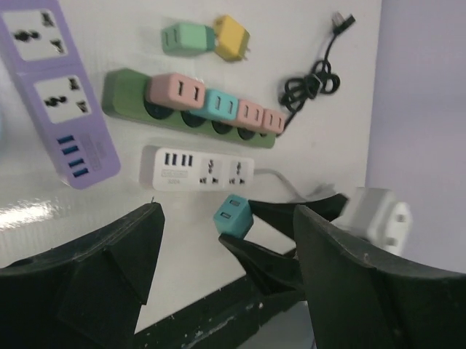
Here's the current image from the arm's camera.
In image terms, the vertical direction the yellow plug at (231, 35) must move to reach the teal plug at (234, 219) is down.
From the camera's view, the hand is located, with respect to the white USB socket block at (169, 169), on the right.
As the camera sees it, getting the yellow plug at (231, 35) to the white USB socket block at (169, 169) takes a move of 69 mm left, 167 mm down and 36 mm back.
